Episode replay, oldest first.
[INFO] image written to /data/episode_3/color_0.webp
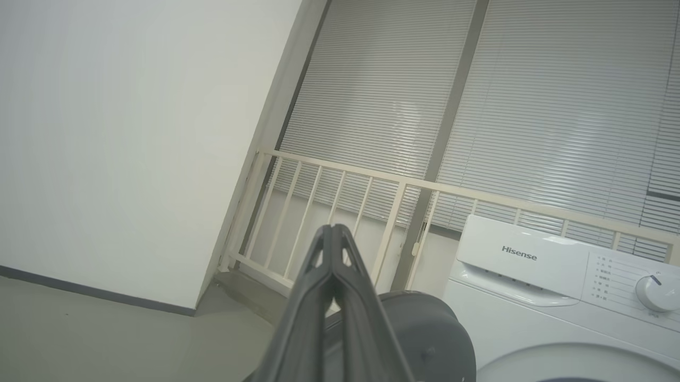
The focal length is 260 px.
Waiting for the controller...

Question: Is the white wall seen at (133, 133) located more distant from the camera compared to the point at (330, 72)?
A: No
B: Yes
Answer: A

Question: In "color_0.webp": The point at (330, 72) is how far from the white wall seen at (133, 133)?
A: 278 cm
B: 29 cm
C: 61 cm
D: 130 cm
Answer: D

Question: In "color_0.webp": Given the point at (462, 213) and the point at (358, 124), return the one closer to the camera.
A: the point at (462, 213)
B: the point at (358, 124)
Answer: A

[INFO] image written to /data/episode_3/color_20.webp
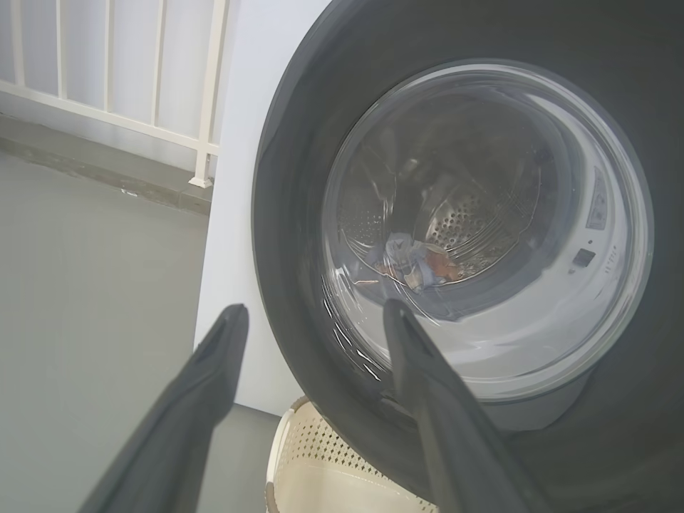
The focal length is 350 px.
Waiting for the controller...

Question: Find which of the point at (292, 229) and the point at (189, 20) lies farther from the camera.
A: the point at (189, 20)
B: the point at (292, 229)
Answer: A

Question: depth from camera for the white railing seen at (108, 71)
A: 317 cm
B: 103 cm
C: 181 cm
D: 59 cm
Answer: B

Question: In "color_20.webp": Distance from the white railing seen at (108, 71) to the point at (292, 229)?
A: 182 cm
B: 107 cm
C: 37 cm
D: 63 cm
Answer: B

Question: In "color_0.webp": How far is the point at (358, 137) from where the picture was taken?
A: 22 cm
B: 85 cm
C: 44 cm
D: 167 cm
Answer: D

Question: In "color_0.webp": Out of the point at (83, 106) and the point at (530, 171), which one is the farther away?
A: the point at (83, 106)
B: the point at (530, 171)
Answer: B

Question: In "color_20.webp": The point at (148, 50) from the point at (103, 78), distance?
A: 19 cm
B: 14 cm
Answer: A

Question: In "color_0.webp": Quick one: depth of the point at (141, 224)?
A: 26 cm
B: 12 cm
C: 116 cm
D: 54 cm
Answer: C

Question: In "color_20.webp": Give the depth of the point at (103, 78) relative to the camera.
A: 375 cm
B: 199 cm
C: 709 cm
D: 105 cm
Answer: D

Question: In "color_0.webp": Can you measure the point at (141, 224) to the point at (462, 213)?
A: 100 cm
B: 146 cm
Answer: B

